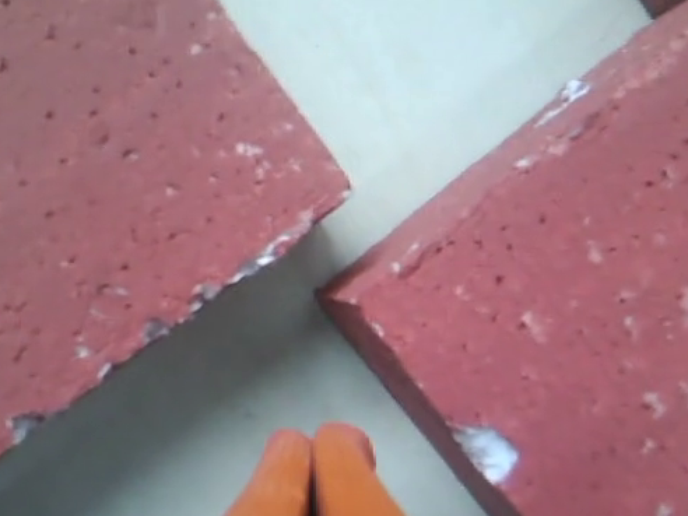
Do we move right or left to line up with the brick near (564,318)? right
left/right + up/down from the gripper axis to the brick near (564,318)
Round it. right: 5 centimeters; up: 2 centimeters
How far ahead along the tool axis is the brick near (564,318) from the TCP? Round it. 2 centimeters
